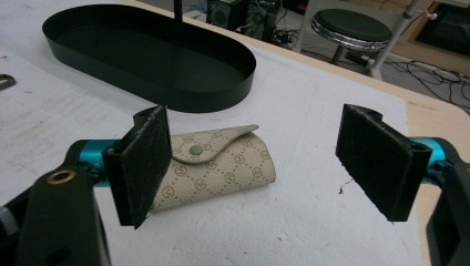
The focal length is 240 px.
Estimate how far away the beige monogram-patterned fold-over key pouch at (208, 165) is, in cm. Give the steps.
True size ≈ 5.5 cm
Edges: (200, 132), (216, 196)
Size in pixels = √((216 − 200)² + (196 − 132)²) = 66 px
Distance = focal length × true size / size in pixels = 240 × 5.5 / 66 = 20.0 cm
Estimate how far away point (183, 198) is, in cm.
18.1
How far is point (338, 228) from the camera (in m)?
0.195
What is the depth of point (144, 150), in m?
0.085
